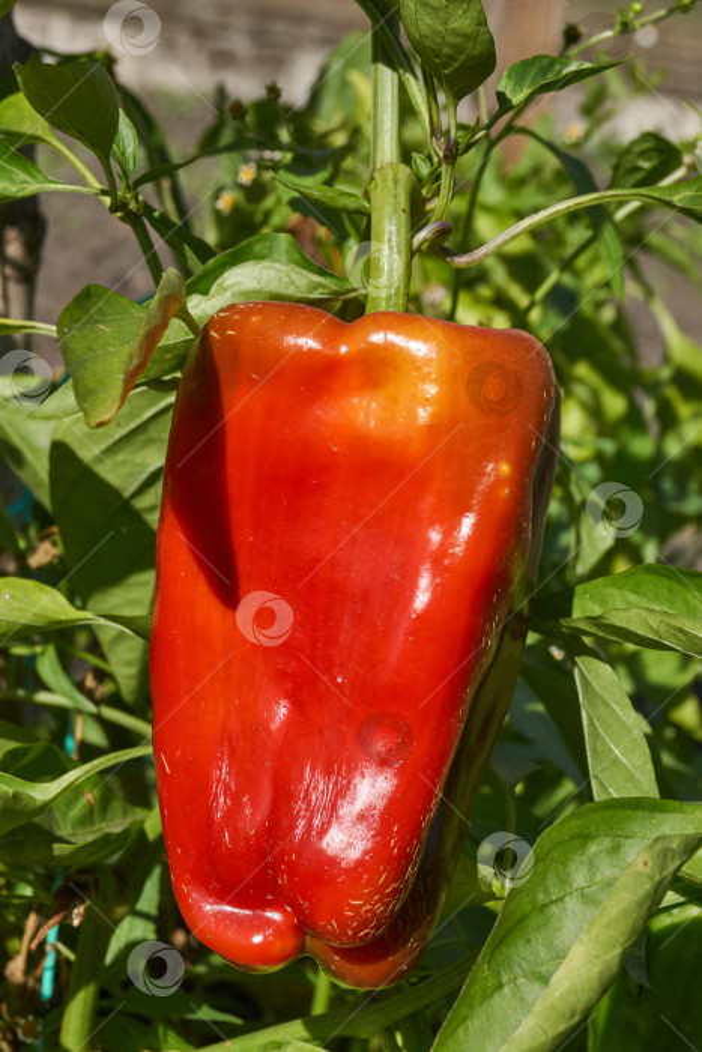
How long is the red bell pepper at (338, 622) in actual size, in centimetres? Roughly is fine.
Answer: roughly 12 cm
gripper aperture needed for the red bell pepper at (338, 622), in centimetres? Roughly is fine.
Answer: roughly 7 cm
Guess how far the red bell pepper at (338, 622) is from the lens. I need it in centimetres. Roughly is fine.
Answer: roughly 35 cm
